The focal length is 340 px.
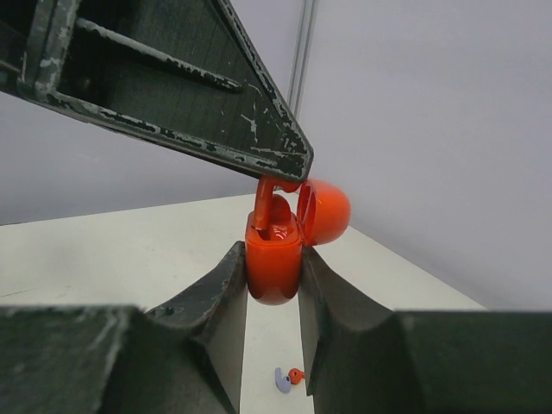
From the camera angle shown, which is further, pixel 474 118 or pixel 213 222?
pixel 213 222

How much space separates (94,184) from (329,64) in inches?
24.07

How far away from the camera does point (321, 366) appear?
0.248ft

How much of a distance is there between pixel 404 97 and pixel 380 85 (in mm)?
66

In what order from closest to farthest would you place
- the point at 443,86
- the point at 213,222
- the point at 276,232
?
1. the point at 276,232
2. the point at 443,86
3. the point at 213,222

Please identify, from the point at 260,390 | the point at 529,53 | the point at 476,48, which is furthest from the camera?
the point at 476,48

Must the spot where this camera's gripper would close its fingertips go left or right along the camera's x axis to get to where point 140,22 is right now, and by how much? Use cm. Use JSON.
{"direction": "left", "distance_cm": 3.9}

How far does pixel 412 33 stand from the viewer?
64.3cm

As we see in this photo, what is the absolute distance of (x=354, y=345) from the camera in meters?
0.048

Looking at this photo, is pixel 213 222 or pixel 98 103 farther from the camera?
pixel 213 222

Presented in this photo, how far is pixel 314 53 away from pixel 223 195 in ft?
1.446

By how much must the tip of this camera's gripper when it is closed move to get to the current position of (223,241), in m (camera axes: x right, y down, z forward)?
(-0.101, 0.043, 0.496)

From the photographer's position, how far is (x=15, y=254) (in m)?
0.510

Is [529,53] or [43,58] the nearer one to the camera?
[43,58]

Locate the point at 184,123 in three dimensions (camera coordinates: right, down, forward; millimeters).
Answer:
(-29, -27, 105)

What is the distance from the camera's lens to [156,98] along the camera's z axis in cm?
10.1

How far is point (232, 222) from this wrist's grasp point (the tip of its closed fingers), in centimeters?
57.8

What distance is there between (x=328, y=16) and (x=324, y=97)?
185mm

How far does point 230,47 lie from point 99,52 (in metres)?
0.038

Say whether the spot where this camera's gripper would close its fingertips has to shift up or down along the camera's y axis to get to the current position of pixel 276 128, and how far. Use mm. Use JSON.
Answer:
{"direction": "up", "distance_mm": 44}

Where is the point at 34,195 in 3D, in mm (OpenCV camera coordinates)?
(-485, -28, 662)

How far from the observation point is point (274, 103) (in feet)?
0.359

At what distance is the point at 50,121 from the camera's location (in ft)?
2.056

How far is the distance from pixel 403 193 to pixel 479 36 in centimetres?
30.5

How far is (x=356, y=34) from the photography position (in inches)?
29.35

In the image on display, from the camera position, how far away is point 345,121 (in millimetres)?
802

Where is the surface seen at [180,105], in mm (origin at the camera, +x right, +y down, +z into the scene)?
(-30, -32, 104)
